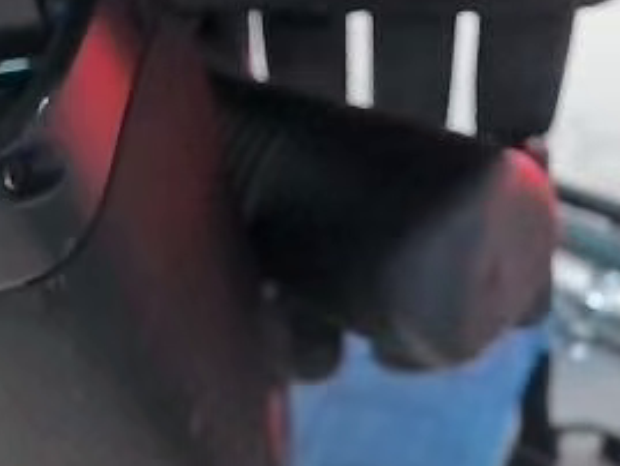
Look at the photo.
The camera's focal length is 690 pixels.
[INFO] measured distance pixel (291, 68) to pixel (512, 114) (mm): 38
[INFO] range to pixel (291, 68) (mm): 115
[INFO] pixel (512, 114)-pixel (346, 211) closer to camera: pixel (346, 211)
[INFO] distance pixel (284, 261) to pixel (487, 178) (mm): 26
